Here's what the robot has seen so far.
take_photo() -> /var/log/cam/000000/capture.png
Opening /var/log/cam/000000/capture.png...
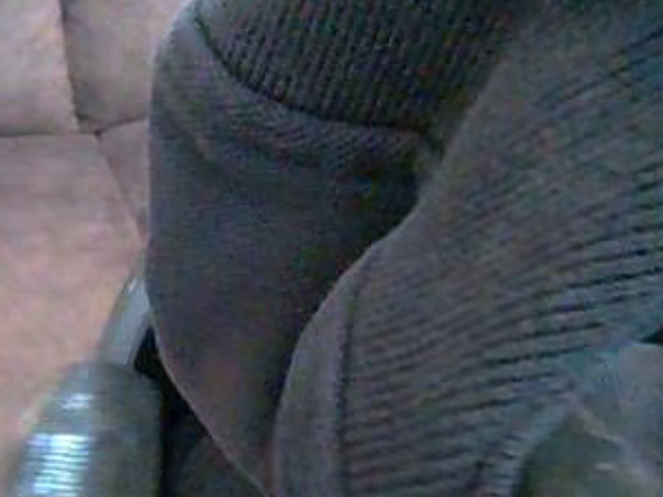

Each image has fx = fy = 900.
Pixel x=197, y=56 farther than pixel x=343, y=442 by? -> 0.022 meters
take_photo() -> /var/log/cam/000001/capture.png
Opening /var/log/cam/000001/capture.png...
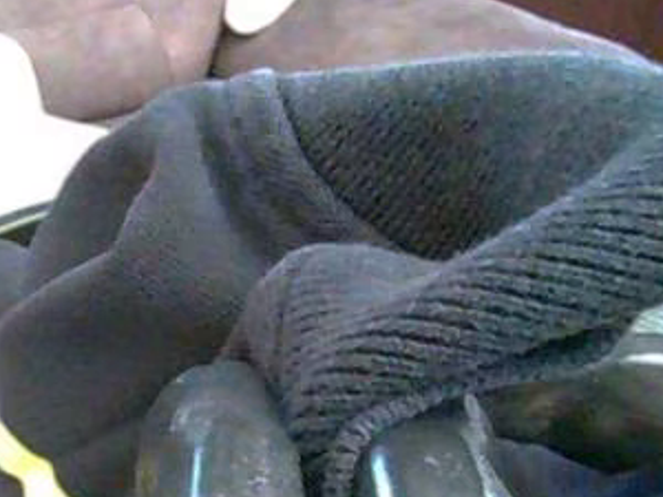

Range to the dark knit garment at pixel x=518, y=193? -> 0.101 meters
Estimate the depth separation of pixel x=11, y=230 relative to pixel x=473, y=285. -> 0.260 meters
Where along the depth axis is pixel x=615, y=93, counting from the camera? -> 0.092 meters
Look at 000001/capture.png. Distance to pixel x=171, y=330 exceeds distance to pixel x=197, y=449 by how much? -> 0.053 meters
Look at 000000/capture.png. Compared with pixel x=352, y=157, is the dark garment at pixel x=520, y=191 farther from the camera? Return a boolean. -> false
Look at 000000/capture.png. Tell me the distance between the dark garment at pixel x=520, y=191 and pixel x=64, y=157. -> 0.776 meters
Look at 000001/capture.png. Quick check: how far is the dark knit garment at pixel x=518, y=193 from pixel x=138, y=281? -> 0.051 meters
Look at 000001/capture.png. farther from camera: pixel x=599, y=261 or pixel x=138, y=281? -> pixel x=138, y=281
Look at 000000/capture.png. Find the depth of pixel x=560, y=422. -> 0.073 meters
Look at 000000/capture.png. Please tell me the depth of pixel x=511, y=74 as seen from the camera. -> 0.077 meters
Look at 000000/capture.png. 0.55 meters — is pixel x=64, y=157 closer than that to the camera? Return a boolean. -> false
